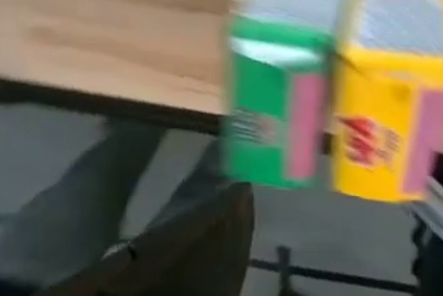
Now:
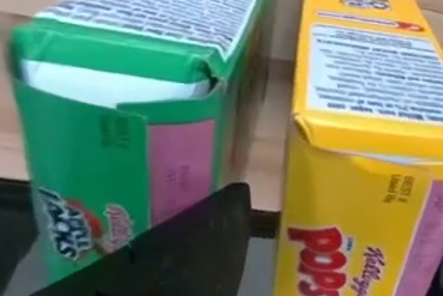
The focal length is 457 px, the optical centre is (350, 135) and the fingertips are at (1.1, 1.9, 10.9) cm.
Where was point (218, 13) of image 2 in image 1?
[323, 4]
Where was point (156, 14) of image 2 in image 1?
[290, 7]
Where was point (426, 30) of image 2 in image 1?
out of view
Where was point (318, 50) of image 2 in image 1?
[363, 11]
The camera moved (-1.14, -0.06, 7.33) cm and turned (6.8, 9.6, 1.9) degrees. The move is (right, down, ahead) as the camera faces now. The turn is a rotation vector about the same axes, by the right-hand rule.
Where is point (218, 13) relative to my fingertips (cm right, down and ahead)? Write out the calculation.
In image 1: (323, 4)
Lens distortion: small
Without the rotation = (323, 4) rotated by (-6.8, -9.6, -1.9) degrees = (243, 61)
Parallax in y = 61 - 13 = 48 px
Pixels from centre = 61 - 135 = -74 px
Depth = (focal length * move down - pixels from centre * move ahead) / parallax = (457 * (-0.06) - (-74) * 7.33) / 48 = (-27.42 - (-542.42)) / 48 = 515 / 48 = 10.7 cm
Right of the camera = (x - centre x) * depth / focal length = (218 - 350) * 10.7 / 457 = -3.1 cm
Down from the camera = (y - centre y) * depth / focal length = (13 - 135) * 10.7 / 457 = -2.9 cm
From the fingertips = (right, down, depth) - fingertips = (-3.1, -2.9, 10.7) - (1.1, 1.9, 10.9) = (-4.2, -4.8, -0.2) cm
Would the fingertips close on that exact spot? no
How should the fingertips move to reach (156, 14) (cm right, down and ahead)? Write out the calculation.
In image 1: (290, 7)
Lens distortion: small
Without the rotation = (290, 7) rotated by (-6.8, -9.6, -1.9) degrees = (209, 64)
Parallax in x = 209 - 156 = 53 px
Pixels from centre = 209 - 350 = -141 px
Depth = (focal length * move right - pixels from centre * move ahead) / parallax = (457 * (-1.14) - (-141) * 7.33) / 53 = (-520.98 - (-1033.53)) / 53 = 512.55 / 53 = 9.7 cm
Right of the camera = (x - centre x) * depth / focal length = (156 - 350) * 9.7 / 457 = -4.1 cm
Down from the camera = (y - centre y) * depth / focal length = (14 - 135) * 9.7 / 457 = -2.6 cm
From the fingertips = (right, down, depth) - fingertips = (-4.1, -2.6, 9.7) - (1.1, 1.9, 10.9) = (-5.2, -4.5, -1.2) cm
Would the fingertips close on that exact spot? no
